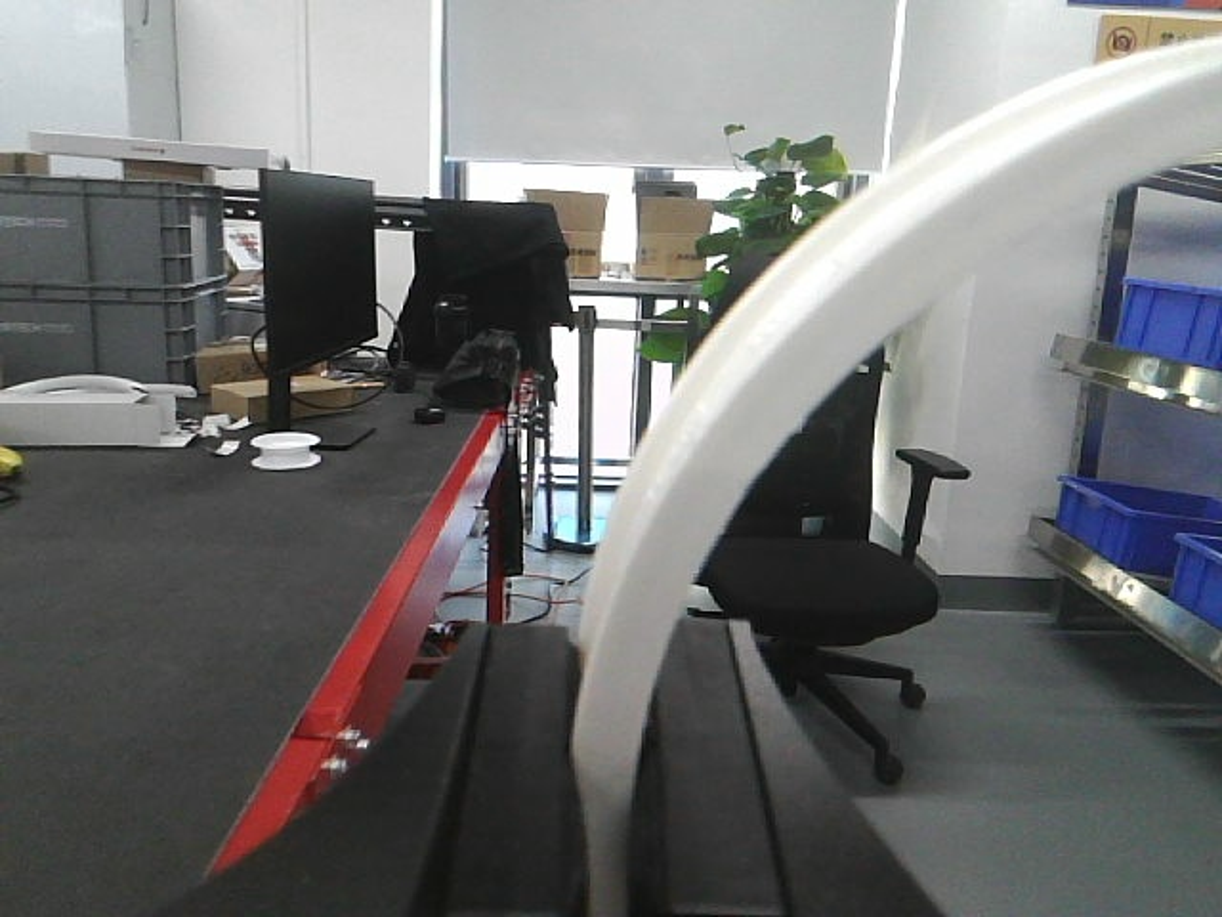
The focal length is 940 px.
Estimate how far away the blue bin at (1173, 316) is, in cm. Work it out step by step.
Real size ≈ 15.3 cm
Edges: (1168, 356), (1178, 284)
Apparent size = √((1178 - 1168)² + (356 - 284)²) = 73 px
Depth = focal length · real size / apparent size = 940 · 15.3 / 73 = 197.0 cm
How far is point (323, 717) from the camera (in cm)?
77.1
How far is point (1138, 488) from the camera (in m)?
2.471
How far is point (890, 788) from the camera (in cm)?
192.2
